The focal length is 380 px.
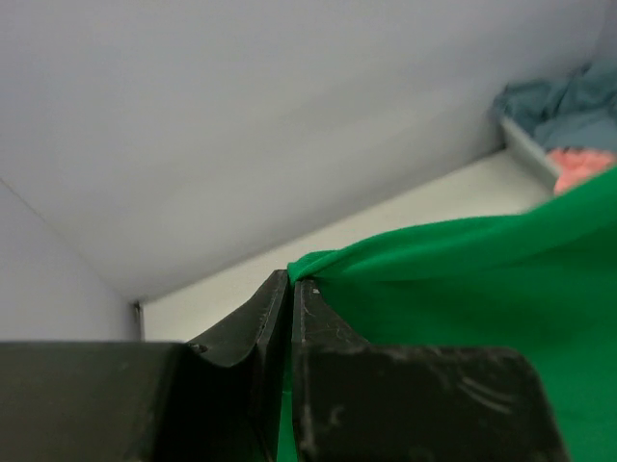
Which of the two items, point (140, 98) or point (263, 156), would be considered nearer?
point (140, 98)

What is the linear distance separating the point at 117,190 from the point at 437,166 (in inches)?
27.47

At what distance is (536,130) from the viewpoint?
0.799m

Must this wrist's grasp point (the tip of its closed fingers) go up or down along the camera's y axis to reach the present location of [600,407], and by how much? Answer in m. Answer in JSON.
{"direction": "down", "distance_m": 0.065}

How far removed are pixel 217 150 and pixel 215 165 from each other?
29 millimetres

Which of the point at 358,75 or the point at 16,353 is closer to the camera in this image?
the point at 16,353

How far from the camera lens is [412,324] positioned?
0.169 m

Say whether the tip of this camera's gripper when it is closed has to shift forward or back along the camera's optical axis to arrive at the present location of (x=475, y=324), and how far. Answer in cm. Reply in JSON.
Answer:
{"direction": "forward", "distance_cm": 2.7}

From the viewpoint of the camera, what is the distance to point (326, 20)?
60.6 centimetres

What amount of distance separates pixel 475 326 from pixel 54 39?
0.613m

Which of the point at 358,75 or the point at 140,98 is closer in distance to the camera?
the point at 140,98

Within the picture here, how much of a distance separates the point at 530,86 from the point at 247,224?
68.6 cm

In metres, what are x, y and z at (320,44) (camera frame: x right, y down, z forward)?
(0.027, -0.323, 0.628)

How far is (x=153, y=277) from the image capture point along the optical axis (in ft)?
2.687

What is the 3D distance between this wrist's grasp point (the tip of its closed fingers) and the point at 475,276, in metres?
0.082

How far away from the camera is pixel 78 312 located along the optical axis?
2.099 feet

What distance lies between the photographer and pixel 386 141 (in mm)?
803

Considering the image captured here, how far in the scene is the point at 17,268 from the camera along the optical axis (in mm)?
539

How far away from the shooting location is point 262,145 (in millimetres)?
709

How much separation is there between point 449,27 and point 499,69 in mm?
177

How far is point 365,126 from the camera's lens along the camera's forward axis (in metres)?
0.760

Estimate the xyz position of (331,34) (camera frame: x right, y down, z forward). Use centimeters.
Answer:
(4.4, -33.8, 62.2)

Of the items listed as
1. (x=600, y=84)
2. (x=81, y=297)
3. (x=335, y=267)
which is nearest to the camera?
(x=335, y=267)

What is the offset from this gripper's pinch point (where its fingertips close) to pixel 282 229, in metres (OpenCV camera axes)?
(-0.044, -0.034, 0.710)

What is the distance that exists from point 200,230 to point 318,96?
357 millimetres

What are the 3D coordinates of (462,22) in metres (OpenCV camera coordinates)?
(0.291, -0.398, 0.689)

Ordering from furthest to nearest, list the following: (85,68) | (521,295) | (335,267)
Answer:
1. (85,68)
2. (521,295)
3. (335,267)
